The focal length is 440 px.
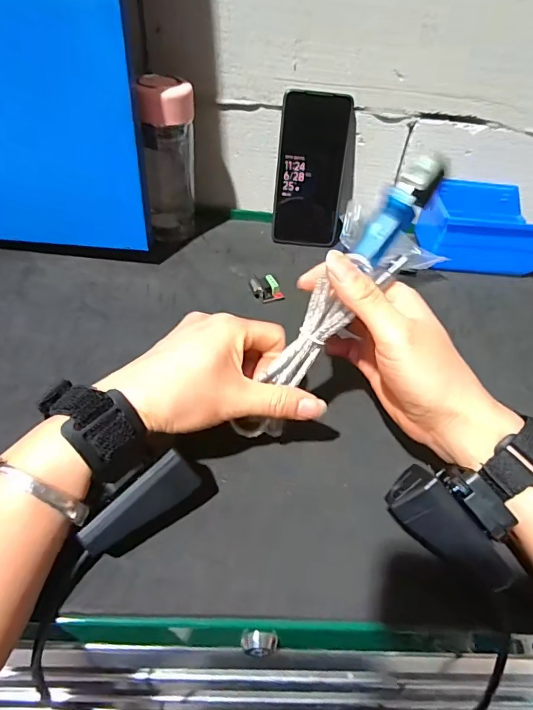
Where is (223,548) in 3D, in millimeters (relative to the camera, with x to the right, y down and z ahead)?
(-26, 117, 266)

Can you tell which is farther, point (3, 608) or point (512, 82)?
point (512, 82)

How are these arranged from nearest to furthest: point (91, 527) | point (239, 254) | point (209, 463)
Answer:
1. point (91, 527)
2. point (209, 463)
3. point (239, 254)

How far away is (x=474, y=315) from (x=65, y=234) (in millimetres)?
699

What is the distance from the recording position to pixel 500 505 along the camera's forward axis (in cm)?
22.7

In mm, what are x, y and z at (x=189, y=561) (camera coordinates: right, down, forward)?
(-46, 123, 260)

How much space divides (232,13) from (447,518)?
48.3 cm

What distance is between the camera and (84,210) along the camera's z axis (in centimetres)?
79.8

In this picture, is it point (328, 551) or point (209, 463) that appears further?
point (209, 463)

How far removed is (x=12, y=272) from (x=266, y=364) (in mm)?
304

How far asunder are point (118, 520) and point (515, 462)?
21.7cm

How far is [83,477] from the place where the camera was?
0.725ft

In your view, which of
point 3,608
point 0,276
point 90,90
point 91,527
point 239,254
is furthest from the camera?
point 90,90

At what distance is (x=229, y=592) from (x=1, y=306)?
0.32m

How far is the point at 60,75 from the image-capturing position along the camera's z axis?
718mm

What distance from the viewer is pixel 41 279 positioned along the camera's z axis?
0.44m

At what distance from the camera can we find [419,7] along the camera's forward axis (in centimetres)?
42.7

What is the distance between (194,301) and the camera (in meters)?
0.44

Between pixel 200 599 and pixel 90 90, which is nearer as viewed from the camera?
pixel 200 599

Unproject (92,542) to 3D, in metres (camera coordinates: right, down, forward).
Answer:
(-0.093, 0.100, 0.234)

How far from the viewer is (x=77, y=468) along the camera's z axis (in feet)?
0.71

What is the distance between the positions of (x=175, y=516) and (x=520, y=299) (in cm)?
43.1

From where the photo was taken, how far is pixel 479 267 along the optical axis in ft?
1.69
